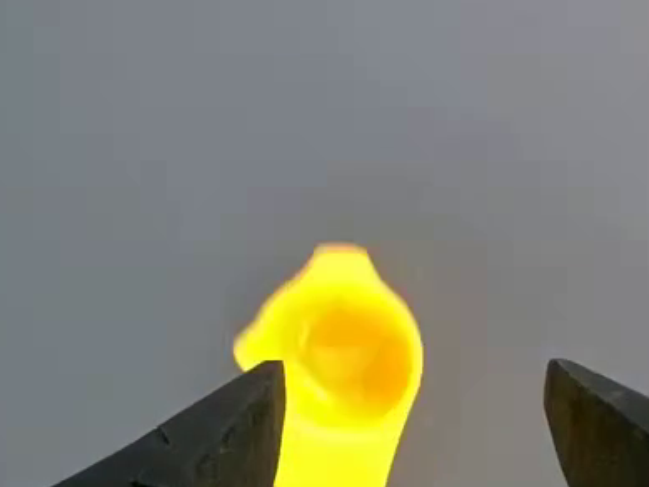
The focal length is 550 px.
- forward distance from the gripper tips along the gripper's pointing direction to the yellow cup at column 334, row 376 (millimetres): 71
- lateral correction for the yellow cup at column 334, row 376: left
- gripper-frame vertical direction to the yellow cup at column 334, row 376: down
